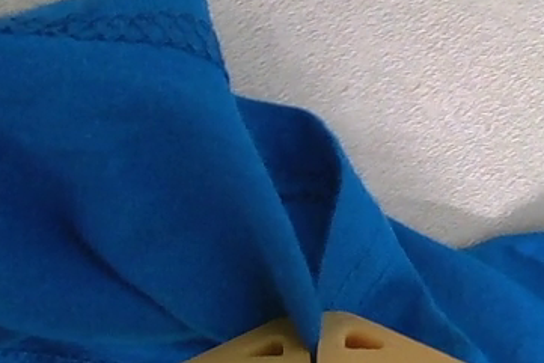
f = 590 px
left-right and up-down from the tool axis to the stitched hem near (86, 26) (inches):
left 1.4, up 1.8
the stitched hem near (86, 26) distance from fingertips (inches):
2.4
